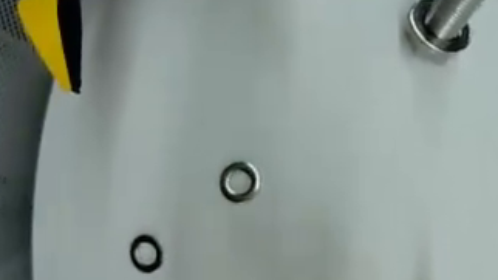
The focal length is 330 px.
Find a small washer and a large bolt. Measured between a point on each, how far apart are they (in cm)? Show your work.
Small washer: at (240, 169), depth ~ 15.2 cm
Large bolt: at (436, 22), depth ~ 13.7 cm
Gap across the image ~ 12.0 cm
Depth gap = 15.2 - 13.7 = 1.5 cm
Total distance = sqrt(gap across the image**2 + depth gap**2) = sqrt(12.0**2 + 1.5**2) = 12.1 cm
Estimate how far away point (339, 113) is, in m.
0.16
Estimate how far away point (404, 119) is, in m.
0.15
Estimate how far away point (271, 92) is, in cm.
15.8
